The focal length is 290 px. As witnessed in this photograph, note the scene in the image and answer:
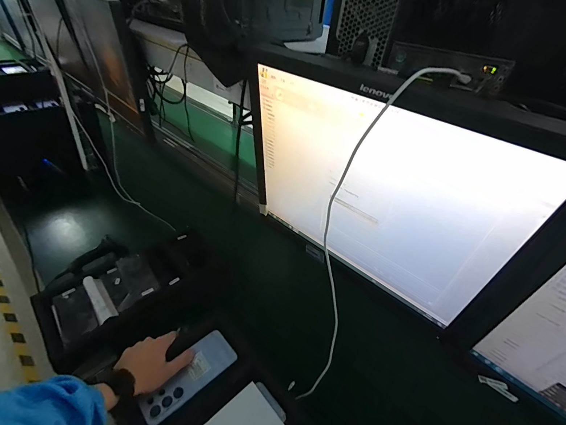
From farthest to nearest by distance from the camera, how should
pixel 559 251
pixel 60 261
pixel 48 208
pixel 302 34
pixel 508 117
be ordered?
pixel 48 208, pixel 60 261, pixel 302 34, pixel 559 251, pixel 508 117

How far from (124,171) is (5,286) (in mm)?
1101

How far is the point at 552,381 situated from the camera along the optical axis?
1.012 ft

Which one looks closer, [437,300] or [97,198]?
[437,300]

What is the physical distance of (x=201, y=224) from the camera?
1002 mm

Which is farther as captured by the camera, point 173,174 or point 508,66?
point 173,174

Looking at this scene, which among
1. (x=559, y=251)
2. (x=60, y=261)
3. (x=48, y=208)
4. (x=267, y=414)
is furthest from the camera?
(x=48, y=208)

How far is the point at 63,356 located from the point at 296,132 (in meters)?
0.732

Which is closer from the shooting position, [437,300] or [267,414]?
[437,300]

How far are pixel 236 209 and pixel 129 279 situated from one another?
397 mm

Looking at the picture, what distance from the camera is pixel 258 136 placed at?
0.448m

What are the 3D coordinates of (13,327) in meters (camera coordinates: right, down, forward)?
(-1.399, 0.597, 1.483)

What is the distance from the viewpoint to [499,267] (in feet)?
0.962

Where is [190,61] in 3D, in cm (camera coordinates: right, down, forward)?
(-18.9, -30.9, 58.3)

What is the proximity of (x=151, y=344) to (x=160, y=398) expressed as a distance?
3.48 inches

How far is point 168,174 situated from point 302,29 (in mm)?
985

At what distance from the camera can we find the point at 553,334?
0.937 ft

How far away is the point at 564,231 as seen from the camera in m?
0.238

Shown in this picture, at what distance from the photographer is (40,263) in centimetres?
102.5

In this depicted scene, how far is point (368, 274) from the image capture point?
0.443 meters

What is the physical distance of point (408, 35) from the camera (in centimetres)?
41.2

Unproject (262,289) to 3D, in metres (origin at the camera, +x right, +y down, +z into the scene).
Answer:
(-0.045, 0.167, 0.618)

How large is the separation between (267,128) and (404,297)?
318mm
